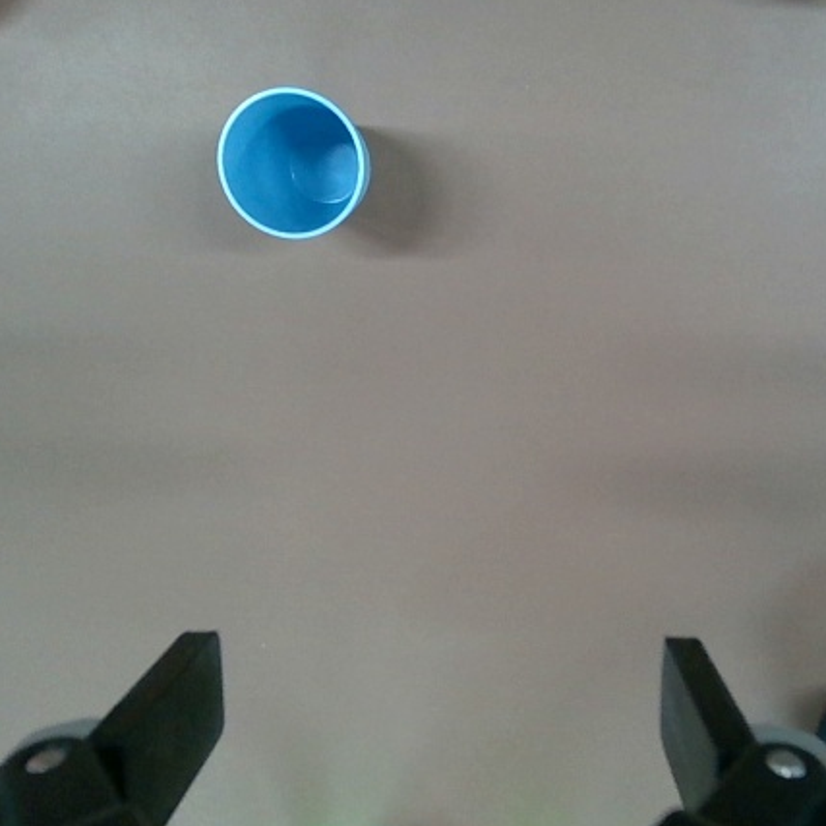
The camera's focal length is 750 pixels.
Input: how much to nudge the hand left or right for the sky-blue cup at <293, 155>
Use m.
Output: left by 0.123 metres
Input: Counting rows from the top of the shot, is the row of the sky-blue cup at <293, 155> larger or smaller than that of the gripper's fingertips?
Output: smaller
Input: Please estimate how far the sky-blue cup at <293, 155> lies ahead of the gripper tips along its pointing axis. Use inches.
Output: about 14.1 inches
